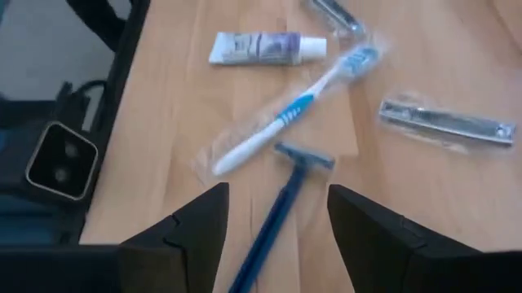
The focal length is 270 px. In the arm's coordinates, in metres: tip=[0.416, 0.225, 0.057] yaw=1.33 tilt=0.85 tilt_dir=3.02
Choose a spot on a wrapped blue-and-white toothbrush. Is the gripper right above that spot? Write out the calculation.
Wrapped blue-and-white toothbrush: pixel (290, 114)
Spot straight below the gripper: (290, 225)
Gap right in the picture ≈ 0.004 m
Gap up in the picture ≈ 0.078 m
Picture right, in the arm's axes = (cos(yaw), sin(yaw)) = (cos(1.33), sin(1.33)) = (0.238, 0.971)
Picture up, in the arm's axes = (-sin(yaw), cos(yaw)) = (-0.971, 0.238)
Move = gap right * picture right + gap up * picture up = 0.004 * (0.238, 0.971) + 0.078 * (-0.971, 0.238) = (-0.075, 0.022) m
Goal = tip + move = (0.416, 0.225) + (-0.075, 0.022) = (0.341, 0.247) m
Distance to move = sqrt((-0.075)^2 + 0.022^2) = 0.078 m
Lined up (within 0.02 m)? 0.078 >= 0.02, so no
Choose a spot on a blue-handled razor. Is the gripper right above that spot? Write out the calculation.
Blue-handled razor: pixel (277, 207)
Spot straight below the gripper: (290, 225)
Gap right in the picture ≈ -0.008 m
Gap up in the picture ≈ 0.010 m
Picture right, in the arm's axes = (cos(yaw), sin(yaw)) = (cos(1.33), sin(1.33)) = (0.238, 0.971)
Picture up, in the arm's axes = (-sin(yaw), cos(yaw)) = (-0.971, 0.238)
Move = gap right * picture right + gap up * picture up = -0.008 * (0.238, 0.971) + 0.010 * (-0.971, 0.238) = (-0.012, -0.005) m
Goal = tip + move = (0.416, 0.225) + (-0.012, -0.005) = (0.404, 0.220) m
Distance to move = sqrt((-0.012)^2 + (-0.005)^2) = 0.013 m
Lined up (within 0.02 m)? 0.013 < 0.02, so yes
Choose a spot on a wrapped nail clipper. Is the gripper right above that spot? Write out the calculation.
Wrapped nail clipper: pixel (449, 122)
Spot straight below the gripper: (290, 225)
Gap right in the picture ≈ 0.116 m
Gap up in the picture ≈ 0.069 m
Picture right, in the arm's axes = (cos(yaw), sin(yaw)) = (cos(1.33), sin(1.33)) = (0.238, 0.971)
Picture up, in the arm's axes = (-sin(yaw), cos(yaw)) = (-0.971, 0.238)
Move = gap right * picture right + gap up * picture up = 0.116 * (0.238, 0.971) + 0.069 * (-0.971, 0.238) = (-0.039, 0.129) m
Goal = tip + move = (0.416, 0.225) + (-0.039, 0.129) = (0.377, 0.354) m
Distance to move = sqrt((-0.039)^2 + 0.129^2) = 0.135 m
Lined up (within 0.02 m)? 0.135 >= 0.02, so no
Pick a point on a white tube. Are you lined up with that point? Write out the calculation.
White tube: pixel (265, 47)
Spot straight below the gripper: (290, 225)
Gap right in the picture ≈ -0.013 m
Gap up in the picture ≈ 0.141 m
Picture right, in the arm's axes = (cos(yaw), sin(yaw)) = (cos(1.33), sin(1.33)) = (0.238, 0.971)
Picture up, in the arm's axes = (-sin(yaw), cos(yaw)) = (-0.971, 0.238)
Move = gap right * picture right + gap up * picture up = -0.013 * (0.238, 0.971) + 0.141 * (-0.971, 0.238) = (-0.140, 0.021) m
Goal = tip + move = (0.416, 0.225) + (-0.140, 0.021) = (0.276, 0.246) m
Distance to move = sqrt((-0.140)^2 + 0.021^2) = 0.142 m
Lined up (within 0.02 m)? 0.142 >= 0.02, so no
